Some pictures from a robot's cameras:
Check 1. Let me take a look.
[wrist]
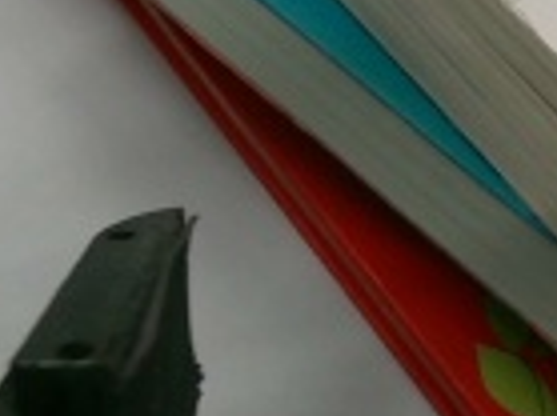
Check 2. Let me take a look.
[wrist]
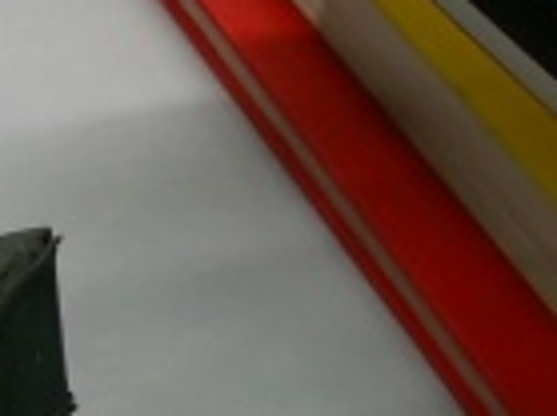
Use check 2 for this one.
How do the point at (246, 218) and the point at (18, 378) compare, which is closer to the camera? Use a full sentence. Of the point at (246, 218) and the point at (18, 378), the camera is closer to the point at (18, 378).
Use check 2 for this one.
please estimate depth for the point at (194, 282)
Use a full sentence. From the look of it, the point at (194, 282) is 148 mm from the camera.
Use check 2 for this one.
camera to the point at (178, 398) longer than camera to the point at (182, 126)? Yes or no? No
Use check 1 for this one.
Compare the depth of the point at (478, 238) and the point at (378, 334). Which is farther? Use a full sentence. Of the point at (478, 238) and the point at (378, 334), the more distant from the viewpoint is the point at (378, 334).
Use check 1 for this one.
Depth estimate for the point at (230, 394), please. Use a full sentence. The photo places the point at (230, 394) at a depth of 144 mm.
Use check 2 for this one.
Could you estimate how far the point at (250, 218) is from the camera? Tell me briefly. The depth of the point at (250, 218) is 158 mm.
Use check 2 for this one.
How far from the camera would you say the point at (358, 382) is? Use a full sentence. The photo places the point at (358, 382) at a depth of 142 mm.
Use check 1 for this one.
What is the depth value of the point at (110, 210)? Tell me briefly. The depth at the point at (110, 210) is 161 mm.
